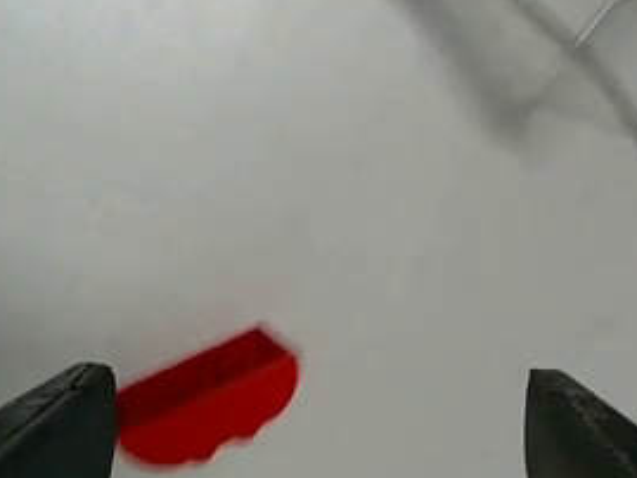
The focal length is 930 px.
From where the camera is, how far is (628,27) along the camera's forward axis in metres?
0.355

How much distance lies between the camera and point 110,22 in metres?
0.283

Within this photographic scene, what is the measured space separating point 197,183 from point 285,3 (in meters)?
0.065

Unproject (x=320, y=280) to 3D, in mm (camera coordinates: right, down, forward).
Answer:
(1, 15, 333)

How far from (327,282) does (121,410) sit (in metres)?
0.086

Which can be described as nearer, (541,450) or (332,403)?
(541,450)

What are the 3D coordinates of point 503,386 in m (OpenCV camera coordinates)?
(0.077, 0.062, 0.382)

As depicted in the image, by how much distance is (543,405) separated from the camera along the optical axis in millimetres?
132

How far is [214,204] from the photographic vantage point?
310 millimetres

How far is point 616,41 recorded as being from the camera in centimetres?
35.6

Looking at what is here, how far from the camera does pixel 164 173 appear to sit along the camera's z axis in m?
0.300

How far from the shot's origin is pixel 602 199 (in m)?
0.384

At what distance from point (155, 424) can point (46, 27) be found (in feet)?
0.401

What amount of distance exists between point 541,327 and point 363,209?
103mm

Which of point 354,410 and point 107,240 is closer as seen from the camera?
point 107,240

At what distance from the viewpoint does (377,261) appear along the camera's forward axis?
34.3 centimetres

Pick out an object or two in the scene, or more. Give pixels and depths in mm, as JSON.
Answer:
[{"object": "red lego", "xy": [207, 398], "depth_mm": 290}]

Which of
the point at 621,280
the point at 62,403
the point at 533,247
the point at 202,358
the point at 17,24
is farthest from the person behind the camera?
the point at 621,280
